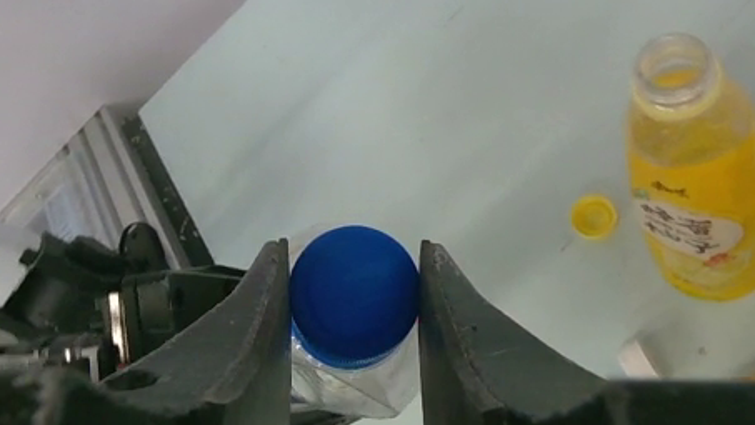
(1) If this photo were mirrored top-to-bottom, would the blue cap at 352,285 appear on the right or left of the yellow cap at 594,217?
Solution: left
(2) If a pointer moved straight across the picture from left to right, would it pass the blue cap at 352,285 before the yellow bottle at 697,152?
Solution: yes
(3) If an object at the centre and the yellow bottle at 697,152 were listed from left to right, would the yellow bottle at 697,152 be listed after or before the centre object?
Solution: after
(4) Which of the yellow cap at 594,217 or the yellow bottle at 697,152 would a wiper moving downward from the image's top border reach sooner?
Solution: the yellow bottle
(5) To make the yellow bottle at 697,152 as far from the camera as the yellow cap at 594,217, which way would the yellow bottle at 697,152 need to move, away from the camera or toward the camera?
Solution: away from the camera
